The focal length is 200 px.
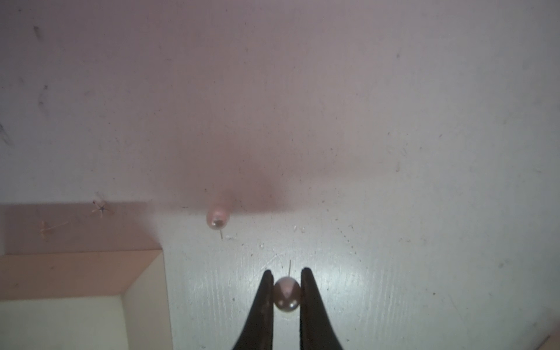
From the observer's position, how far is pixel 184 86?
0.11 metres

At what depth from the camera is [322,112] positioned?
0.12 meters

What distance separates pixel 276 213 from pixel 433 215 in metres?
0.11

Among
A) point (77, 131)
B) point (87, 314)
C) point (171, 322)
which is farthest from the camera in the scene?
point (171, 322)

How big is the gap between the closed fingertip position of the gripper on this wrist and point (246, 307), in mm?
58

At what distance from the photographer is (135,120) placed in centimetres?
11.1

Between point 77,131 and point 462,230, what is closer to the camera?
point 77,131

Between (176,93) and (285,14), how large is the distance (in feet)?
0.24

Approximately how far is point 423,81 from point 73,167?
21.2 centimetres

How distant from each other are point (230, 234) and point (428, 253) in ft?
0.45

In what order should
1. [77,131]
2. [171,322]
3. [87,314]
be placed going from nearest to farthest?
[87,314] → [77,131] → [171,322]

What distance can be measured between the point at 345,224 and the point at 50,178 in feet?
0.58

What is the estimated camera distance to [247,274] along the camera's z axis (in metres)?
0.13

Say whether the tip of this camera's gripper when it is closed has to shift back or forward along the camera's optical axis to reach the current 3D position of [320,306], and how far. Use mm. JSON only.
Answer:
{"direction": "back", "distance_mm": 24}

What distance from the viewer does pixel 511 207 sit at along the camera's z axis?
13.7 cm

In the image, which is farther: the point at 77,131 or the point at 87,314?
the point at 77,131

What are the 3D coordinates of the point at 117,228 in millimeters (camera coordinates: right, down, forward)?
(-100, 32, 119)

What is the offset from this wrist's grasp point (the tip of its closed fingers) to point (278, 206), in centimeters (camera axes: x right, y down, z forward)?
(-0.1, -3.0, 3.0)

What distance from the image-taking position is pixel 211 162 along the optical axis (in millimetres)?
118

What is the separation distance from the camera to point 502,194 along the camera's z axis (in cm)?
13.5

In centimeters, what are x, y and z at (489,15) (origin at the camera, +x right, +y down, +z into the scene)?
(12.5, -8.8, 11.7)

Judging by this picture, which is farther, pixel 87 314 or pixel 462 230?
pixel 462 230

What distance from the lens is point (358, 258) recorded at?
0.13 m

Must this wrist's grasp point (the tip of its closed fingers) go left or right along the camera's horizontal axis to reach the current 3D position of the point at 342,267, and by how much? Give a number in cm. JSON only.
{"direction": "right", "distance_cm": 4.2}

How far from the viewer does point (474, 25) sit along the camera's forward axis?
117 millimetres

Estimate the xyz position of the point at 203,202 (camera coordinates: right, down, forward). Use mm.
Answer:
(-48, 18, 121)

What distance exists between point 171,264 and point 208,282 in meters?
0.03
